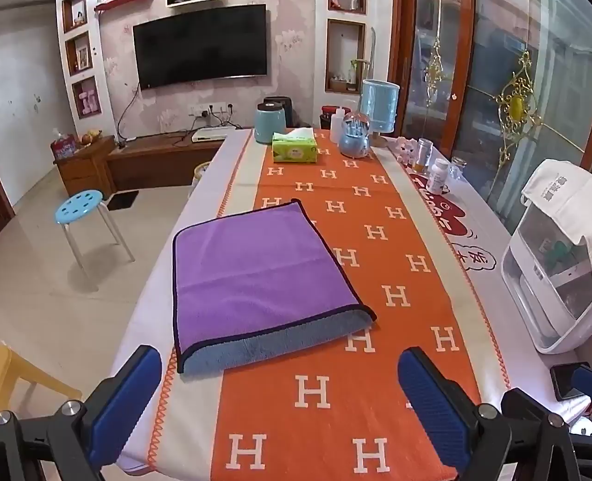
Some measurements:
- Is the orange runner near <347, 398> less than 50 centimetres out from the lens? (Y/N)
- Y
- How much distance lies between the orange runner near <347, 398> and the spot at pixel <469, 100>, point to point?
- It comes to 111 centimetres.
- The blue lamp near <379, 104> and the purple towel near <258, 279>: which is further from the camera?
- The blue lamp is more distant.
- How far away from the viewer does the tissue box near <294, 147> sit?
- The tissue box near <294, 147> sits about 83 centimetres away.
